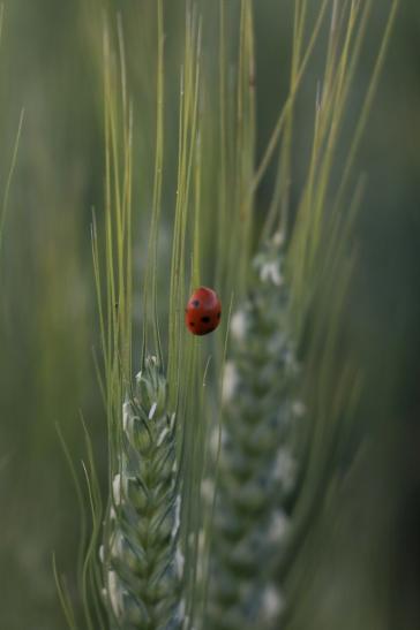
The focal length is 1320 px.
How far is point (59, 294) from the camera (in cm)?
24.4
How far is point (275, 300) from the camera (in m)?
0.24
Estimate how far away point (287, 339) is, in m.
0.24
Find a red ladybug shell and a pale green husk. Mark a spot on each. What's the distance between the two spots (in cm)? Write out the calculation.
Red ladybug shell: at (203, 311), depth ~ 20.2 cm
Pale green husk: at (143, 513), depth ~ 19.8 cm
Gap across the image ~ 3.2 cm
Depth gap = 20.2 - 19.8 = 0.4 cm
Total distance = sqrt(gap across the image**2 + depth gap**2) = sqrt(3.2**2 + 0.4**2) = 3.2 cm
